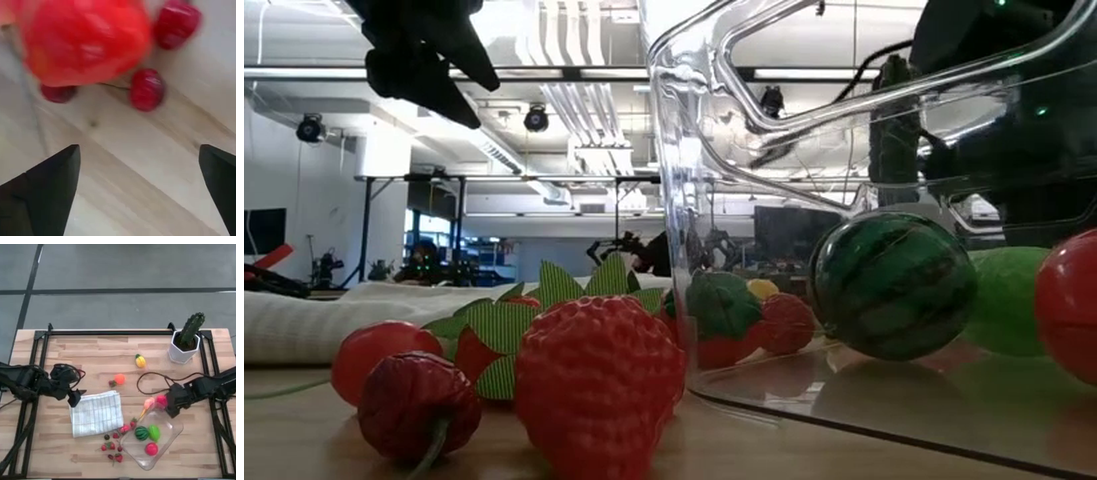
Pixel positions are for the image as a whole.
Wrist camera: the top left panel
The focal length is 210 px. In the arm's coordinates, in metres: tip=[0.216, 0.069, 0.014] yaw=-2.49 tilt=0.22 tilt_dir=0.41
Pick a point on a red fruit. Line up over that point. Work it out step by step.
Red fruit: pixel (83, 39)
Spot straight below the gripper: (151, 134)
Gap right in the image ≈ -0.022 m
Gap up in the image ≈ 0.054 m
Image right, in the arm's axes = (cos(yaw), sin(yaw)) = (cos(-2.49), sin(-2.49)) = (-0.795, -0.606)
Image up, in the arm's axes = (-sin(yaw), cos(yaw)) = (0.606, -0.795)
Move = gap right · image right + gap up · image up = -0.022 · (-0.795, -0.606) + 0.054 · (0.606, -0.795) = (0.050, -0.030) m
Target = tip + move = (0.216, 0.069) + (0.050, -0.030) = (0.266, 0.039) m
Length of the move = √(0.050² + (-0.030)²) = 0.058 m
Already lined up (within 0.02 m)? 0.058 ≥ 0.02, so no
